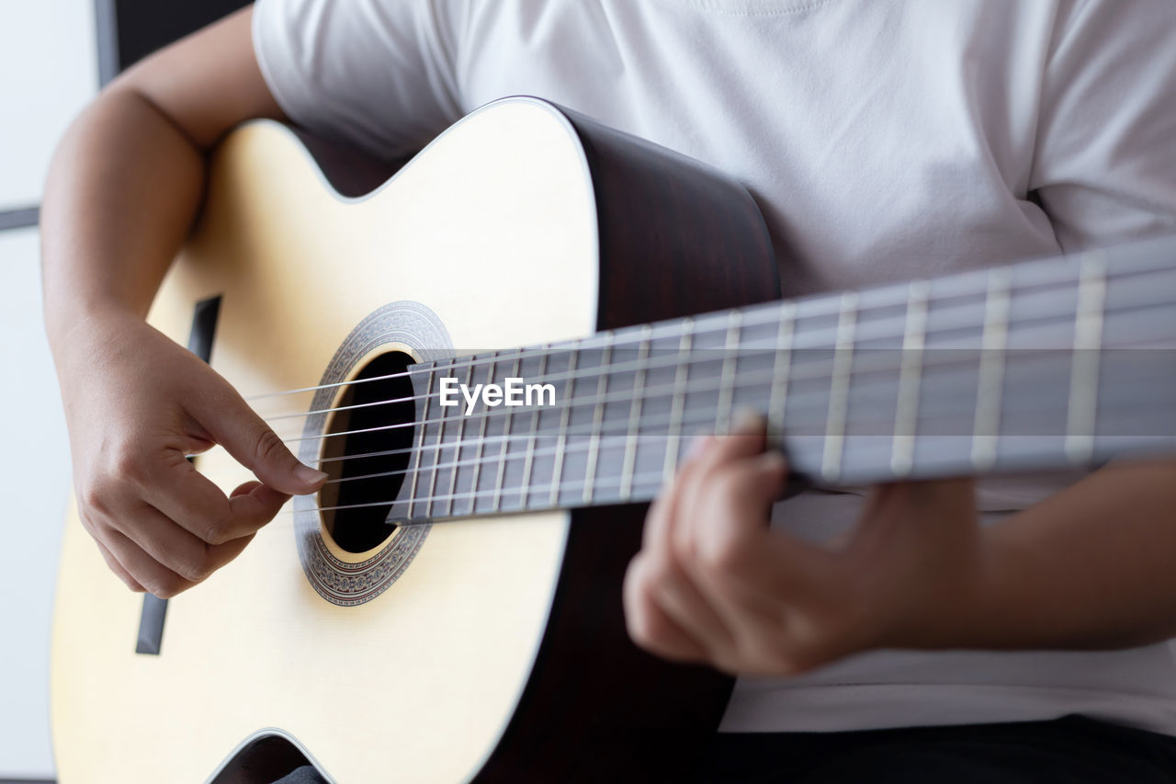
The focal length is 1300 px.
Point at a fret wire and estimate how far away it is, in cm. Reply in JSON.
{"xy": [1087, 357], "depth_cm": 31.8}
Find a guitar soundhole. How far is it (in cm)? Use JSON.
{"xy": [368, 452], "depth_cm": 53.4}
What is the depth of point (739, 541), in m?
0.323
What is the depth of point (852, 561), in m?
0.341
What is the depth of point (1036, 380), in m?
0.325
